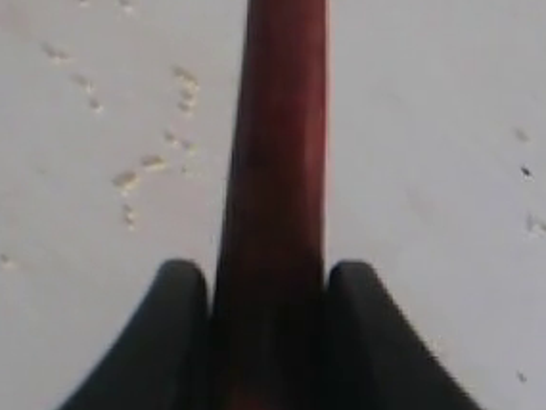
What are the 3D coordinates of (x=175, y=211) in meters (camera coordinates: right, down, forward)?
(-0.023, 0.001, 0.224)

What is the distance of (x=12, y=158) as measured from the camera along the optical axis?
0.214 meters

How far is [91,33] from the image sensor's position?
202 millimetres

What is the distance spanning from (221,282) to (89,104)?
0.110 m

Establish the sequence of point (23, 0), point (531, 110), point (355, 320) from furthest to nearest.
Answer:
point (531, 110) > point (23, 0) > point (355, 320)

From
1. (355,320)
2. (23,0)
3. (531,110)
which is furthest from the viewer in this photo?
(531,110)

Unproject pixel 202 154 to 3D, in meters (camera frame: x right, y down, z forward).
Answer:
(-0.016, -0.012, 0.217)

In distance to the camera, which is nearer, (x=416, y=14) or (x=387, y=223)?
(x=416, y=14)

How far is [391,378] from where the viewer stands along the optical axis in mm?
91

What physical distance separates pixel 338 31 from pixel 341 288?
0.107 meters

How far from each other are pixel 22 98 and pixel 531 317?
13.7cm

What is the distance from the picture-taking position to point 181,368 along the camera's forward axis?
0.092 meters

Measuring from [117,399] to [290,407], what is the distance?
2.8 centimetres

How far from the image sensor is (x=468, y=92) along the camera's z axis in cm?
21.5

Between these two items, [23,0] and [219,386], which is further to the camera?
[23,0]

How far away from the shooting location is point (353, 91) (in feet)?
0.699

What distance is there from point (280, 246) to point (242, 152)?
0.011 m

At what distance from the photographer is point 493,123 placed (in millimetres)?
220

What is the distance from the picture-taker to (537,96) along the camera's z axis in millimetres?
217

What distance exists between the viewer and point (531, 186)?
229 millimetres

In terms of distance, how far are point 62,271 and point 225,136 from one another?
5.1 cm

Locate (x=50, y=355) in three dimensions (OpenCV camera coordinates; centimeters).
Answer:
(-5.4, 3.6, 23.9)

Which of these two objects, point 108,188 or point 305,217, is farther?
point 108,188
